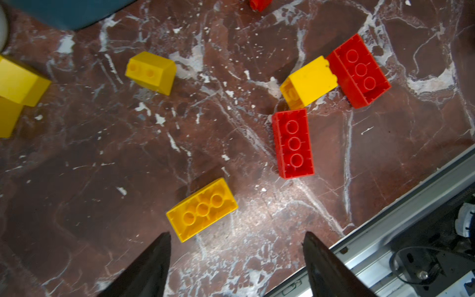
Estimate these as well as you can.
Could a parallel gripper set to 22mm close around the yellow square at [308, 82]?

No

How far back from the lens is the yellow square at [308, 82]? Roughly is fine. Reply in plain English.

The distance between the lens and the yellow square at [308, 82] is 6in.

